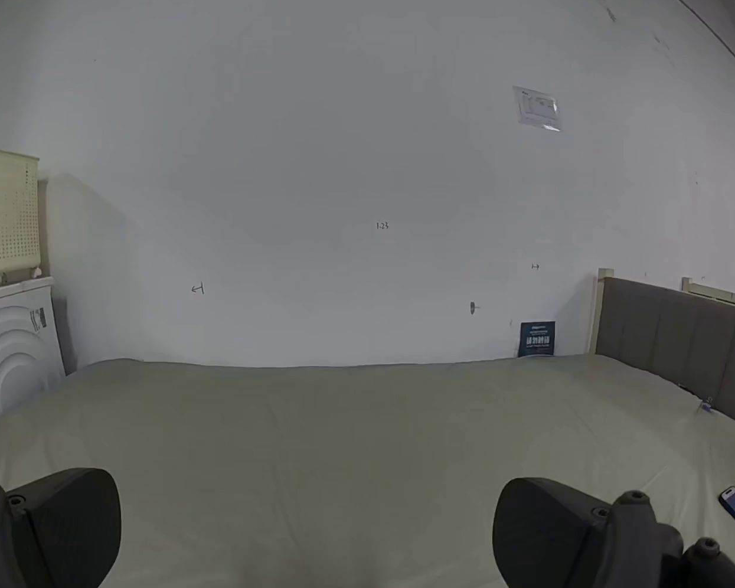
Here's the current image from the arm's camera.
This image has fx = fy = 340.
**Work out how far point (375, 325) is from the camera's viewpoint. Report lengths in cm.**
Close to 115.5 cm.

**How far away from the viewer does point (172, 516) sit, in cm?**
Maybe 36.0 cm.

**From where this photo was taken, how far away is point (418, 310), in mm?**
Estimated at 1172 mm.

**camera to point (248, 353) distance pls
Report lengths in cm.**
110.6 cm or so.

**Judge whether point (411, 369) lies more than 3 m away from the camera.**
no

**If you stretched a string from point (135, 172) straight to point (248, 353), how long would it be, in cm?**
Approximately 79.4 cm.

